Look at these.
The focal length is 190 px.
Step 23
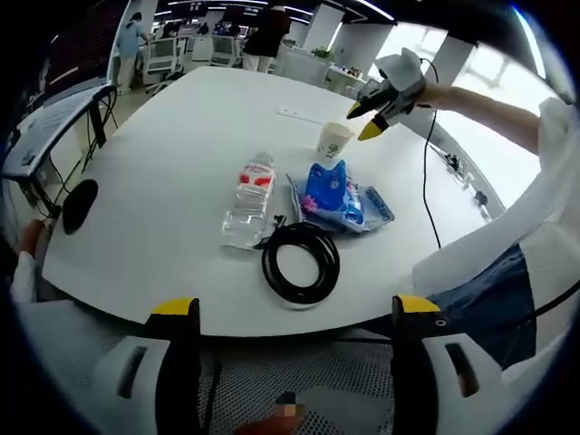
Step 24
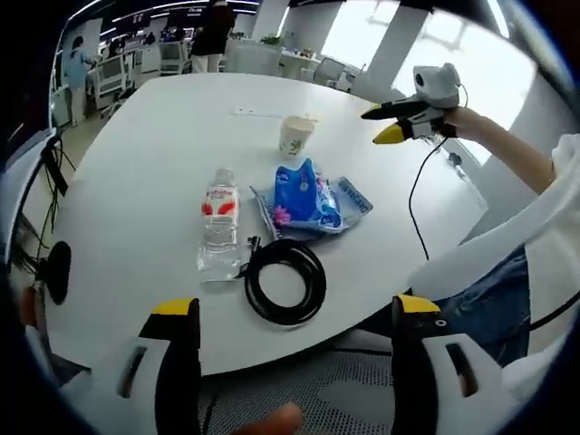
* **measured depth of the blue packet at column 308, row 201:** 30.0 centimetres
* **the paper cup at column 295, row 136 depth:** 36.2 centimetres
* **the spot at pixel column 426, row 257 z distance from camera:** 36.2 centimetres
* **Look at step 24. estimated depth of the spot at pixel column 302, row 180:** 33.1 centimetres
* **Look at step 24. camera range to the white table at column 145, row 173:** 27.6 centimetres
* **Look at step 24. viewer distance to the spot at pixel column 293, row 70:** 282.2 centimetres
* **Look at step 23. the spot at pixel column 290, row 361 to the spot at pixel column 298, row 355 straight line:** 1.4 centimetres
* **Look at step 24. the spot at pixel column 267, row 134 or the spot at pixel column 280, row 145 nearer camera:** The spot at pixel column 280, row 145
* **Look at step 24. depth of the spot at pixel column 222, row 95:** 56.1 centimetres
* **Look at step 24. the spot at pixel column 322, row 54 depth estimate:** 324.1 centimetres
